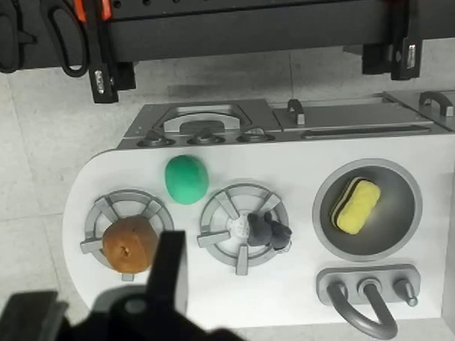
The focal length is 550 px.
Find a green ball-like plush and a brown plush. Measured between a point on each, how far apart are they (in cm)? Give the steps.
Green ball-like plush: pixel (187, 178), depth ≈ 76.8 cm
Brown plush: pixel (130, 245), depth ≈ 77.9 cm
Difference across the image ≈ 12.3 cm
Depth difference = 77.9 - 76.8 = 1.1 cm
Distance = sqrt(difference across the image^2 + depth difference^2) = sqrt(12.3^2 + 1.1^2) = 12.3 cm
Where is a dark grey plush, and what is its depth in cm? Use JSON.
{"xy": [270, 230], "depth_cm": 82.0}
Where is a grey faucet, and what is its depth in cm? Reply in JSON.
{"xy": [368, 289], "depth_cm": 83.8}
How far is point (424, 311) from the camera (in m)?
0.884
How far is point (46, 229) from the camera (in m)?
1.330
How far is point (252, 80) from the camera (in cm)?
125.0
